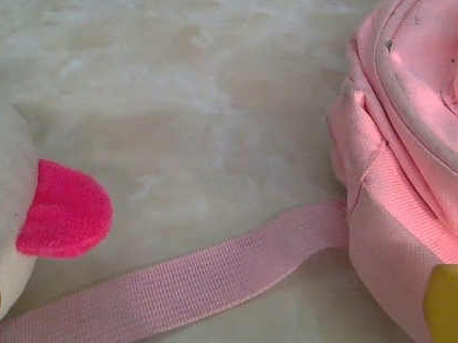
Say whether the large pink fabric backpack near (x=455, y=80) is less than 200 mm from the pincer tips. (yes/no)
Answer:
Yes.
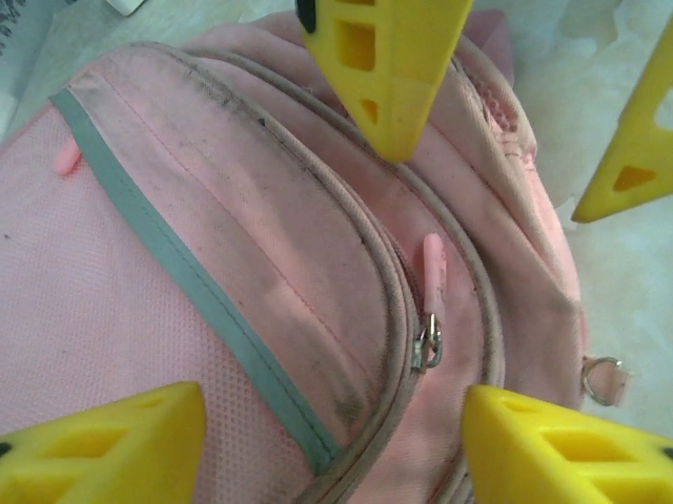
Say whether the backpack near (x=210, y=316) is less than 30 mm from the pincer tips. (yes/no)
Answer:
No.
